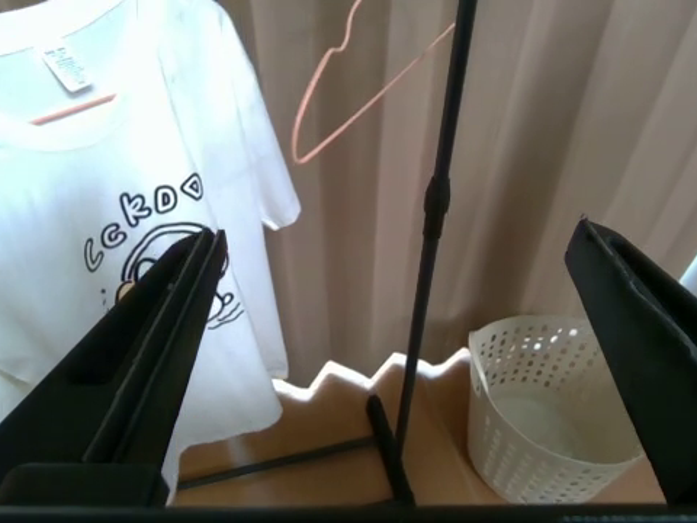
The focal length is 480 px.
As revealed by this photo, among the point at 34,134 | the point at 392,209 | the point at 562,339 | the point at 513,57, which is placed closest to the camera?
the point at 34,134

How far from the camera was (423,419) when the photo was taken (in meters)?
1.289

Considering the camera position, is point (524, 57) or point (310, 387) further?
point (310, 387)

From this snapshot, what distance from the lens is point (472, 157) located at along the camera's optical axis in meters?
0.927

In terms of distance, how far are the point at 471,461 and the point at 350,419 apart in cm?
33.1

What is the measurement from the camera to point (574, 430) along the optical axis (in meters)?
1.228

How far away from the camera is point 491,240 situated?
109.8 centimetres

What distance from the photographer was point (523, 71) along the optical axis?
0.825 m

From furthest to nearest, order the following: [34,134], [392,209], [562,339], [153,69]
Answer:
[562,339] → [392,209] → [153,69] → [34,134]

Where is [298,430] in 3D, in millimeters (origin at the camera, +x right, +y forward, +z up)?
(-134, 1260, -449)

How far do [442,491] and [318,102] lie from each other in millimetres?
937

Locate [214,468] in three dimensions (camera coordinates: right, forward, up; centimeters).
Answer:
(-33.3, 117.4, -51.2)

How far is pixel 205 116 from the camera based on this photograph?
59.4 cm

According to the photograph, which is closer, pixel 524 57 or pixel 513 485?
pixel 524 57

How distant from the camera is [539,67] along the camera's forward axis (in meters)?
0.827

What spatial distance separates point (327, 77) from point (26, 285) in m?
0.514

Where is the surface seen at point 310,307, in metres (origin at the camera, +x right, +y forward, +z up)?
(-0.089, 1.083, -0.103)

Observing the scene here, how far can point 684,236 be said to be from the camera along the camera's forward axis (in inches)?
50.87

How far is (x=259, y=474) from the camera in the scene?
116.6 centimetres

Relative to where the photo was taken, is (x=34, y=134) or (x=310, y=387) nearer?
(x=34, y=134)

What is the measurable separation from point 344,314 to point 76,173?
763 mm

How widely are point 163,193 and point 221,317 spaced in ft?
0.733

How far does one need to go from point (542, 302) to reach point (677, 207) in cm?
41.9
